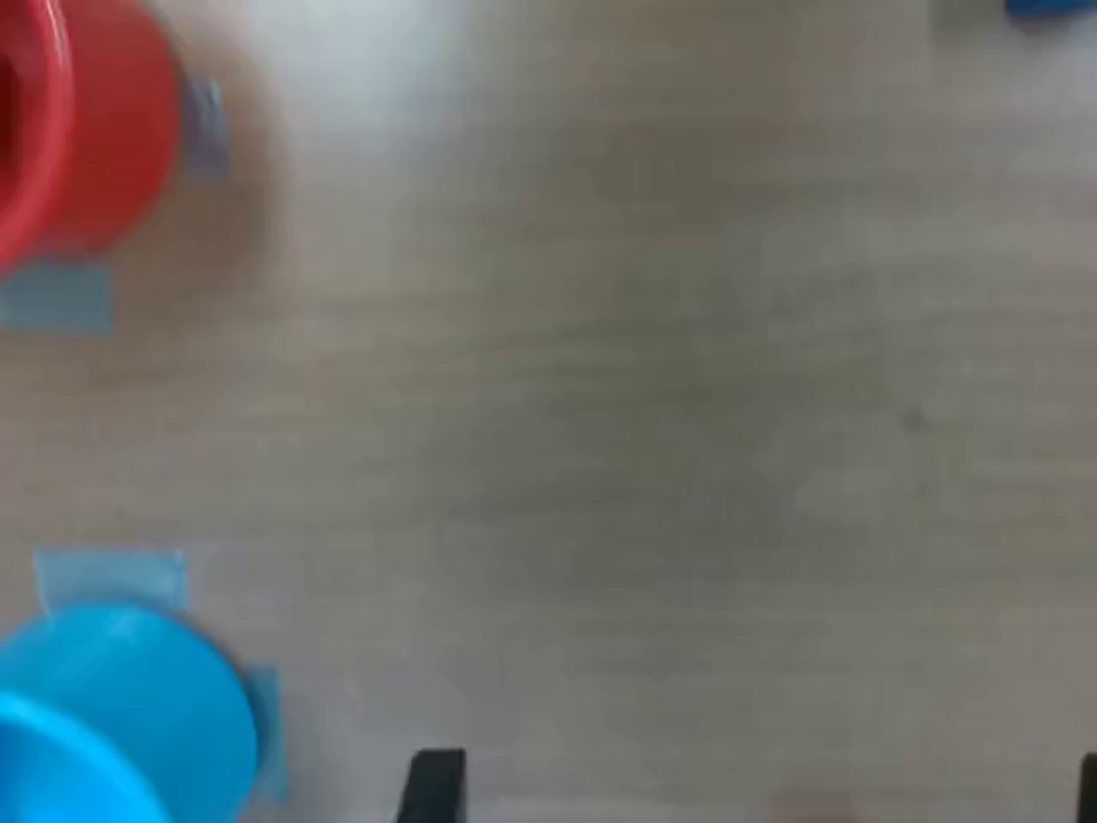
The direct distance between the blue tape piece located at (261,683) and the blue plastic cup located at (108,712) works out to 6.7 centimetres.
